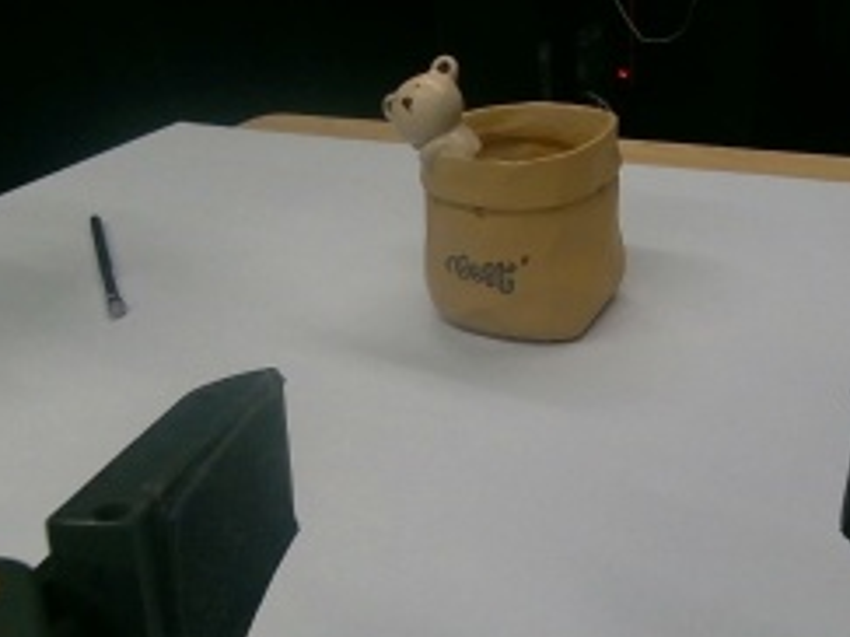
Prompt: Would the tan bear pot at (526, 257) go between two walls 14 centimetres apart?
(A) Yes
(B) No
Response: (A)

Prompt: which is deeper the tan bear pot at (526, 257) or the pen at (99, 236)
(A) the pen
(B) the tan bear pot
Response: (A)

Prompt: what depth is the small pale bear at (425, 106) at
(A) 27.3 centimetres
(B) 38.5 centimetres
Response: (A)

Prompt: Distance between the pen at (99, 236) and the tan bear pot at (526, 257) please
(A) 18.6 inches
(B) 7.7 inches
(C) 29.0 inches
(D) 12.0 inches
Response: (D)

